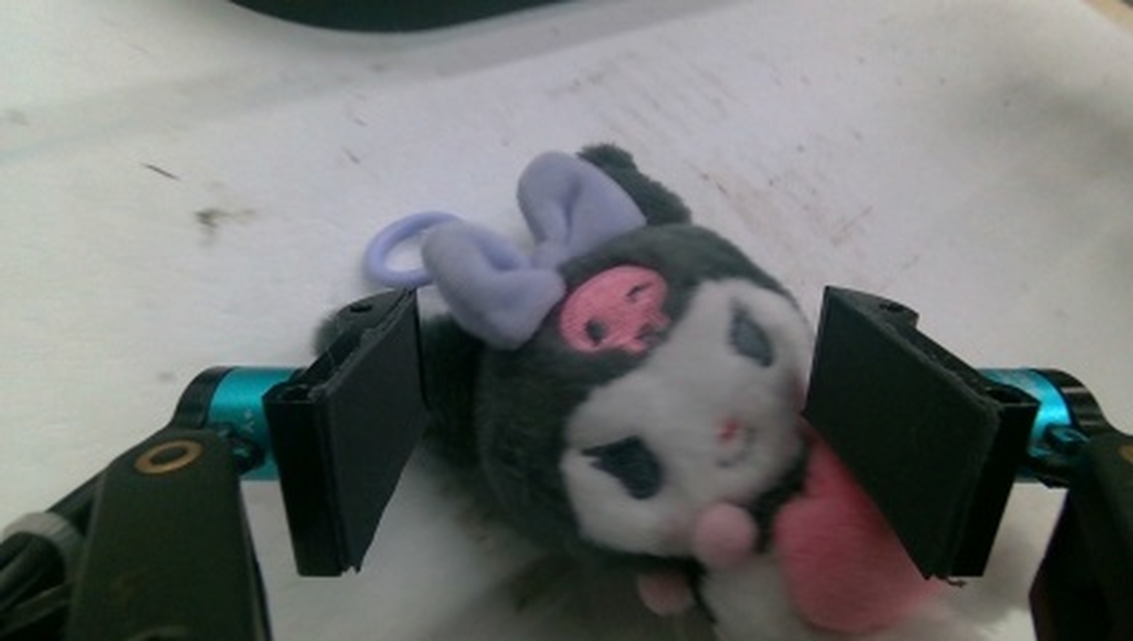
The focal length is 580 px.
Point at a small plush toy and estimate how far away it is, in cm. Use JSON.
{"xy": [618, 343], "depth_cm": 9.7}
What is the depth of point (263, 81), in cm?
17.3
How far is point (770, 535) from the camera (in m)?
0.09
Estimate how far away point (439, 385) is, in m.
0.10
